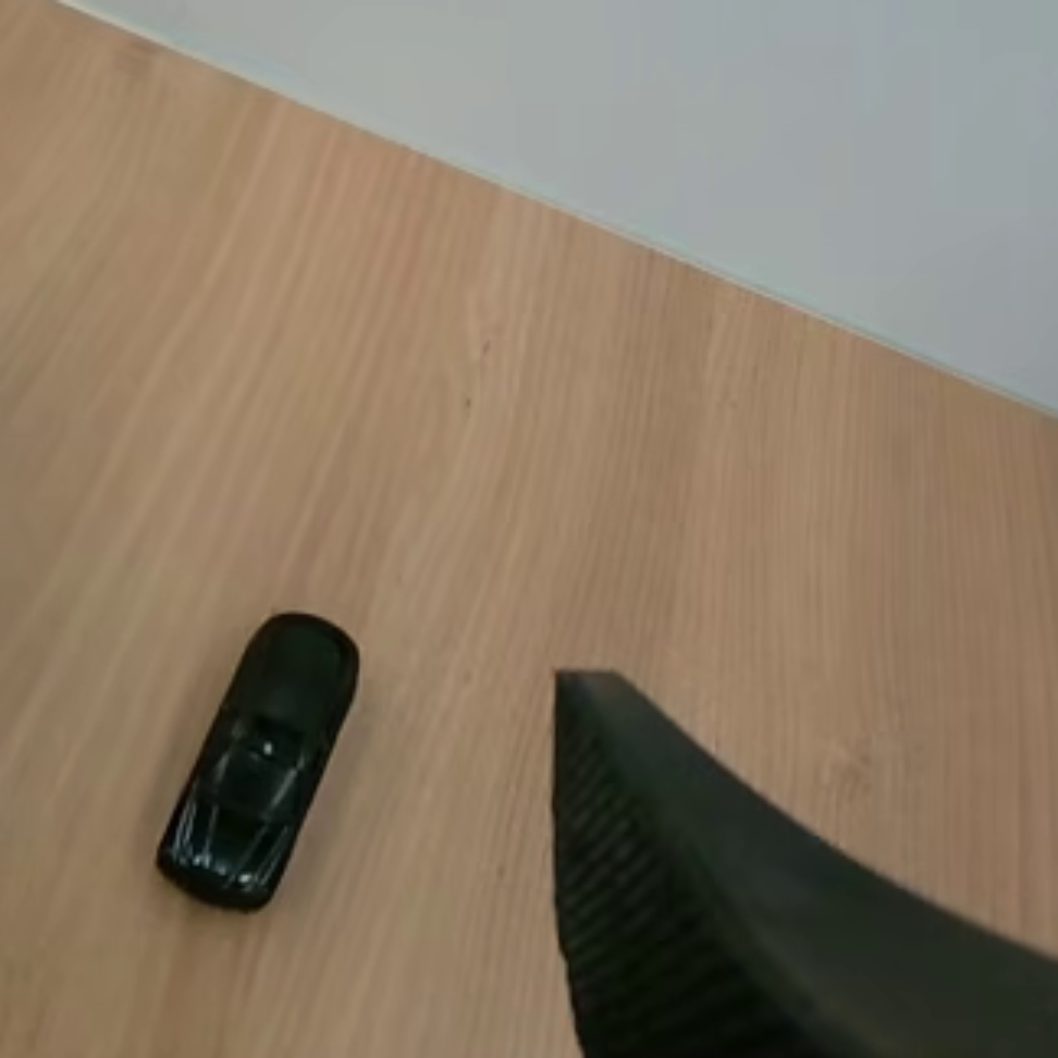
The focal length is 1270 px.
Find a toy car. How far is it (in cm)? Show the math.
Pixel: (262, 775)
Edges: (203, 902), (319, 618)
Size in the image = √((319 − 203)² + (902 − 618)²) = 307 px
True size ≈ 6.8 cm
Distance = focal length × true size / size in the image = 1270 × 6.8 / 307 = 28.1 cm
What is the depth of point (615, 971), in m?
0.097
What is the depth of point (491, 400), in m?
0.384
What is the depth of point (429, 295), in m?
0.401
